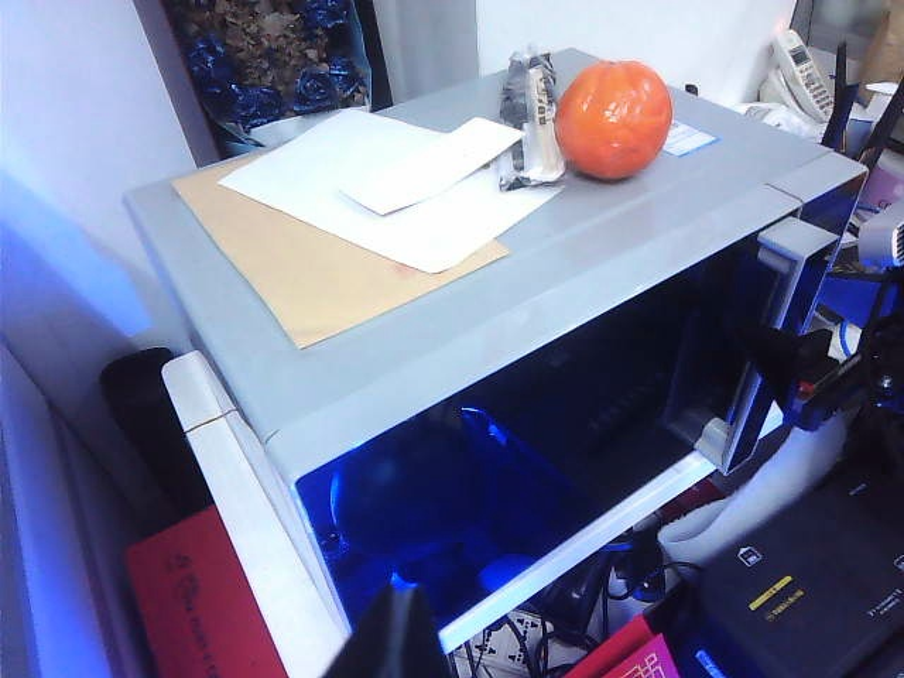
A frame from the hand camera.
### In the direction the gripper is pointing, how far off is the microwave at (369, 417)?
187 millimeters.

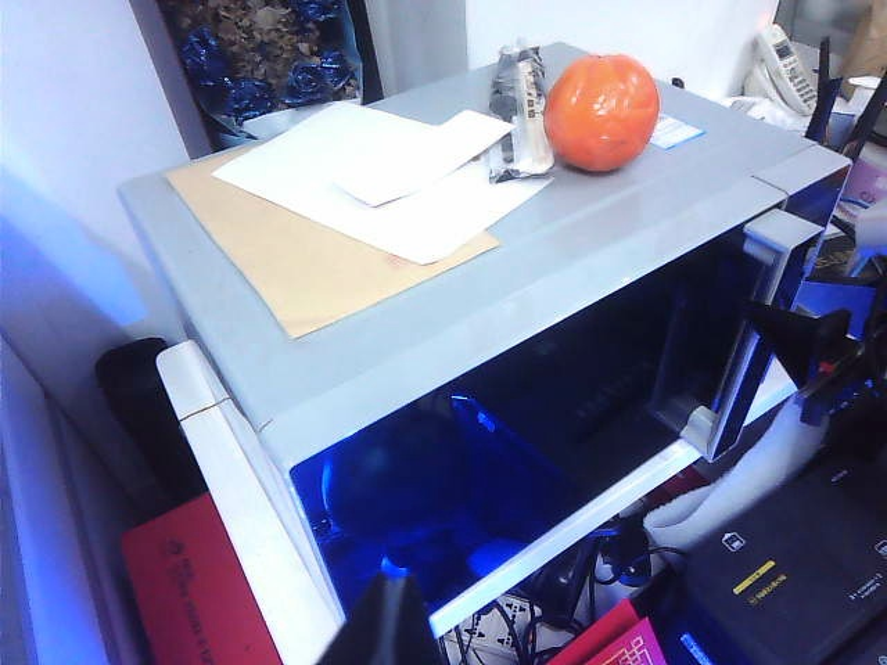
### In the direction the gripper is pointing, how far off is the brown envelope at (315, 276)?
284 millimeters.

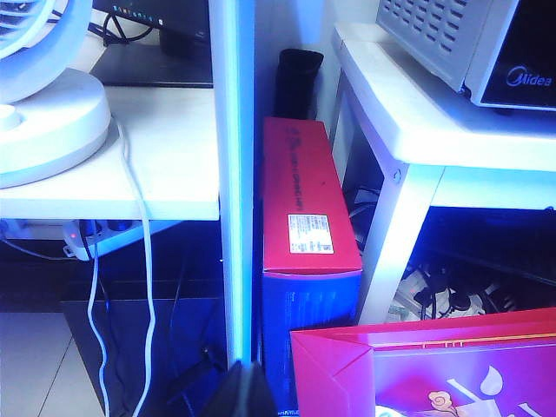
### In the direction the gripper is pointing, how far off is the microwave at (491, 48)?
274 millimeters.

